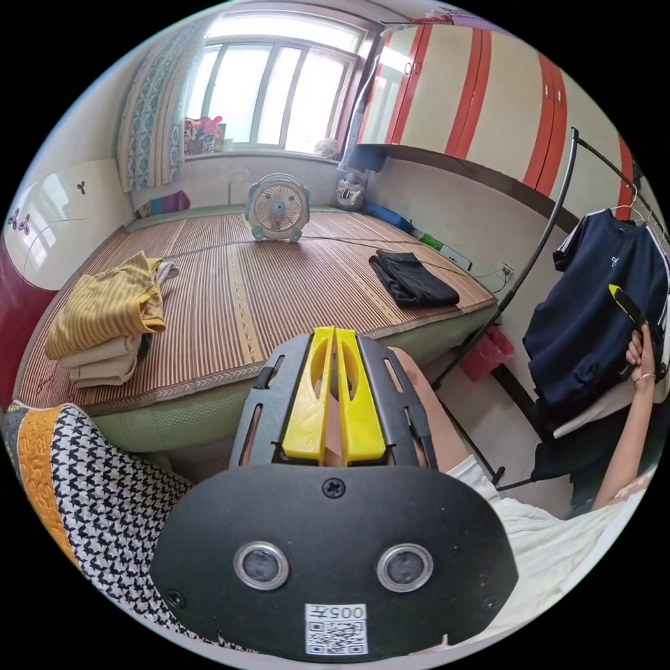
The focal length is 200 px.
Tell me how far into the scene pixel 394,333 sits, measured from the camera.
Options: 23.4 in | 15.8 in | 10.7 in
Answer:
23.4 in
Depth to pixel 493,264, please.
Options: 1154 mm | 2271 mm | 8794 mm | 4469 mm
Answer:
1154 mm
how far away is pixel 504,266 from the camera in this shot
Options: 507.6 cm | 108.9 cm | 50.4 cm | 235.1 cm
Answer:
108.9 cm
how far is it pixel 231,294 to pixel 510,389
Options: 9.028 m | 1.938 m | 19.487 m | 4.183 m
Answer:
1.938 m
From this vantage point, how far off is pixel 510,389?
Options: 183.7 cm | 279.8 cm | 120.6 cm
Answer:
120.6 cm
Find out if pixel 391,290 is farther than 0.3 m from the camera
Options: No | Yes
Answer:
Yes
